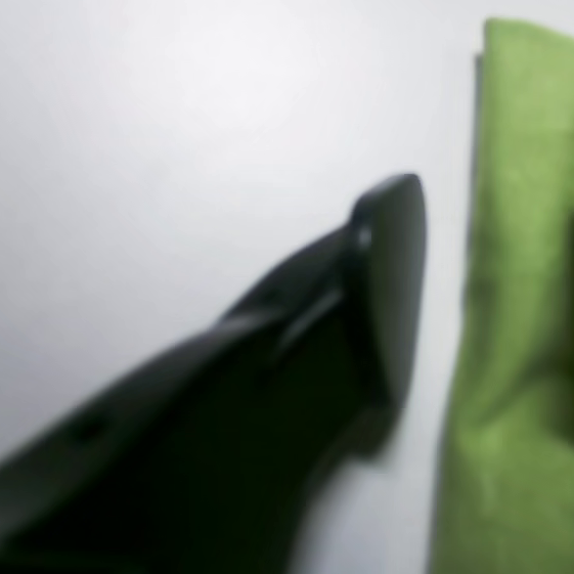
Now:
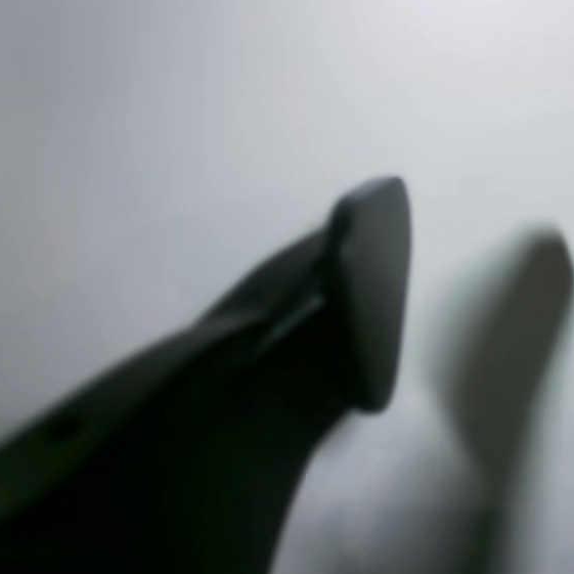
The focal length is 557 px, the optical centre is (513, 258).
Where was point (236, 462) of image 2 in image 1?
on the gripper
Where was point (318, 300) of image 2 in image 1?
on the gripper
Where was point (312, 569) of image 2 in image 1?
out of view
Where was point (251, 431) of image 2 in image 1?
on the gripper
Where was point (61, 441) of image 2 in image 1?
on the gripper
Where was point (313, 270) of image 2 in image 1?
on the gripper
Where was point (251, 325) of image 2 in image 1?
on the gripper
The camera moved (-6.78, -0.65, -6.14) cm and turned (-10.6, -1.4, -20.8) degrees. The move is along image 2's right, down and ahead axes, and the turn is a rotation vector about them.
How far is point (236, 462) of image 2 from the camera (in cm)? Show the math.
In image 1: it moves with the camera, so can't triangulate
Depth ≈ 7.1 cm
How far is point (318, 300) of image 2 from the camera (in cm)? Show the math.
In image 1: it moves with the camera, so can't triangulate
Depth ≈ 8.3 cm
